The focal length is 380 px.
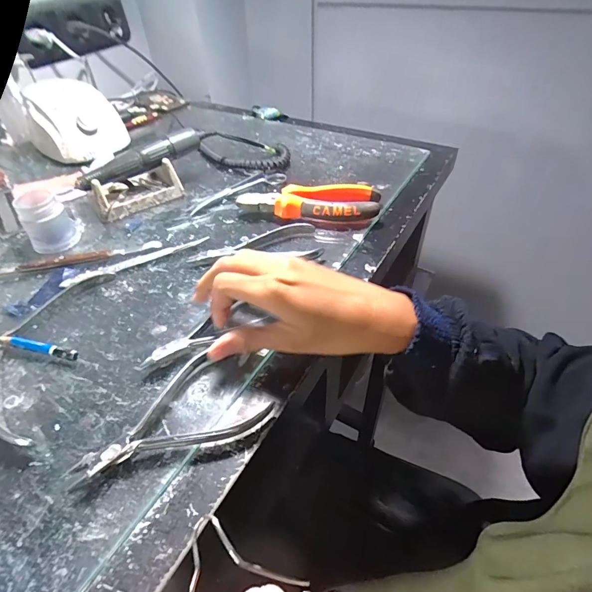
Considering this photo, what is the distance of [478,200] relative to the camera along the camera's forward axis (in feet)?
2.60

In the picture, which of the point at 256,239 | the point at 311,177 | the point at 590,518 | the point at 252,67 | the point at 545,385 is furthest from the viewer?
the point at 252,67

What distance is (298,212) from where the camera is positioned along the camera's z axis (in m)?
0.40

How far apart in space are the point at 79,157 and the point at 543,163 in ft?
2.53

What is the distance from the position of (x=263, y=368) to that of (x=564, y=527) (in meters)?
0.21

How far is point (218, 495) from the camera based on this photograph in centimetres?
21.7

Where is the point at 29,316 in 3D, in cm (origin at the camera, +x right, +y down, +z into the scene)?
(-22.3, 1.7, 31.7)

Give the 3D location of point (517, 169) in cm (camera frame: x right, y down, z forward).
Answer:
(42.4, -24.3, 72.4)

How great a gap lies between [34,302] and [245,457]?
23.9 centimetres

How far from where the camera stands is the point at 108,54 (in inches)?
27.00

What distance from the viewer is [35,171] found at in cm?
50.1

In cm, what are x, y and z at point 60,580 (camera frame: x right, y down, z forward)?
(-11.8, 14.2, 18.9)

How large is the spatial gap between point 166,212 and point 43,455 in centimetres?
28.2

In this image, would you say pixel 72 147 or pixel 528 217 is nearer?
pixel 72 147

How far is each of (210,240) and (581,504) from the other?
14.14 inches

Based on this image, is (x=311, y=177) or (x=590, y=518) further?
(x=311, y=177)

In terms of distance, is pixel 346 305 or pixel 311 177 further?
pixel 311 177

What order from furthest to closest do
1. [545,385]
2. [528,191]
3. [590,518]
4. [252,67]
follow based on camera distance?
[252,67]
[528,191]
[545,385]
[590,518]

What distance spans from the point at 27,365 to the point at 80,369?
0.131 feet

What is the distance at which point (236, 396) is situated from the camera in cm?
26.0

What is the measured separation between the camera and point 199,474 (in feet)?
0.74

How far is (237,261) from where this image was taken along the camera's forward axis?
266 mm

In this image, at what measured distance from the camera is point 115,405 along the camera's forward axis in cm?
25.7
